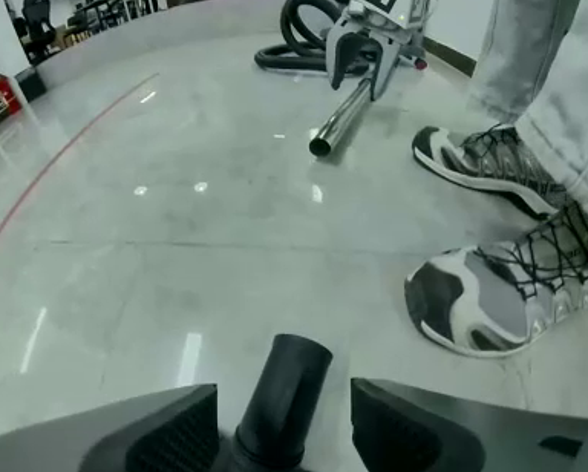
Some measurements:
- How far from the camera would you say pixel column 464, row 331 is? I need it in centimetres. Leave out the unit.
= 15.9
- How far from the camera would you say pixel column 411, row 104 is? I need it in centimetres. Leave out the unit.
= 51.9
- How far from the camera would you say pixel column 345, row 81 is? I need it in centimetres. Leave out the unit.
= 59.7
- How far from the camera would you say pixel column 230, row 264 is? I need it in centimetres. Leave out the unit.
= 22.3
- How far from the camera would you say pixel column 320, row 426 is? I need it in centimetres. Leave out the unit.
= 13.5
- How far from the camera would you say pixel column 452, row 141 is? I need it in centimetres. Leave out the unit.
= 31.7
